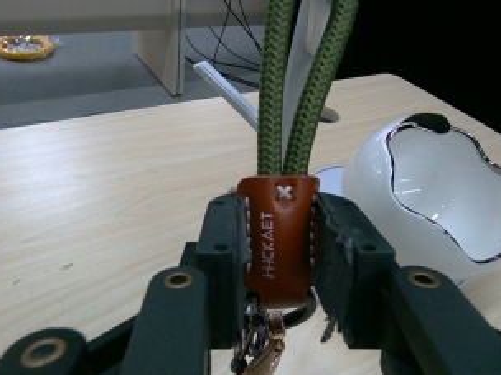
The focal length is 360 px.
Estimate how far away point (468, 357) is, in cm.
5.1
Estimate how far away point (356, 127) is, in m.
0.49
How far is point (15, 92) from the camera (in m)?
1.53
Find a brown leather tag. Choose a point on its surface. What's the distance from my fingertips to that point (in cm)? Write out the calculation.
Where the fingertips would meet: pixel (281, 221), depth ≈ 11.4 cm
Brown leather tag: pixel (277, 196), depth ≈ 9.4 cm
Forward = object depth - fingertip depth = 9.4 - 11.4 = -2.0 cm
Right of the fingertips ≈ -0.2 cm
Down from the fingertips ≈ -0.8 cm
Straight-line distance = √(forward² + right² + down²) = √((-2.0)² + (-0.2)² + (-0.8)²) = 2.2 cm
